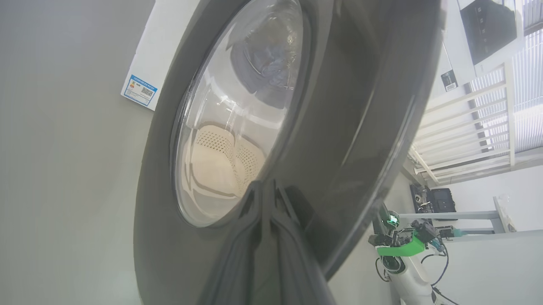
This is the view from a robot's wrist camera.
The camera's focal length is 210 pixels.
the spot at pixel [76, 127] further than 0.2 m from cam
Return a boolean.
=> true
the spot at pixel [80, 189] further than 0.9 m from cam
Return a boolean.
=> false
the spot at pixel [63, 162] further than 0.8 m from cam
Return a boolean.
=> false
